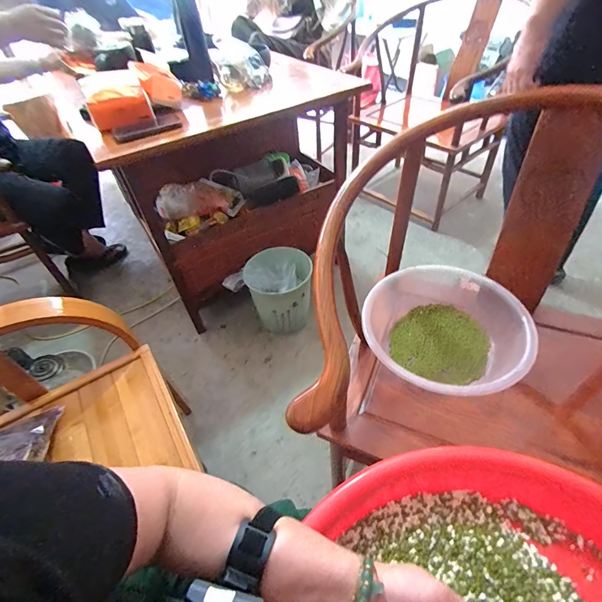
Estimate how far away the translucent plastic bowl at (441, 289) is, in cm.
68.3
